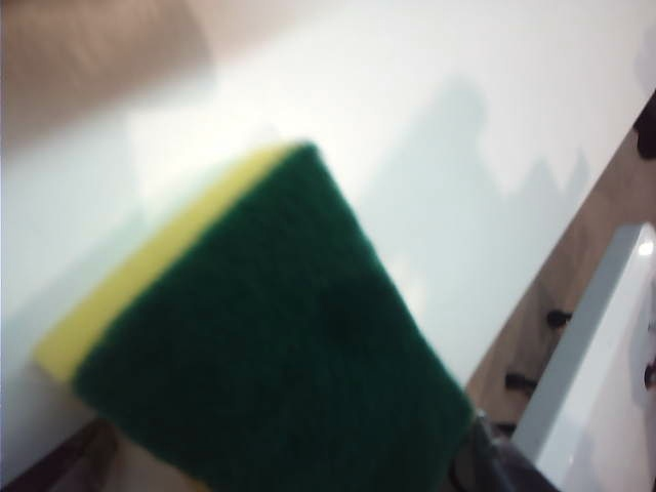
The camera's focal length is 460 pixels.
Measure the sideways offset of the sponge from the jaws.
=> Left 1.2 centimetres
How far in the gripper's pointing direction does the sponge lie beyond the fingertips?
=> 2.5 centimetres
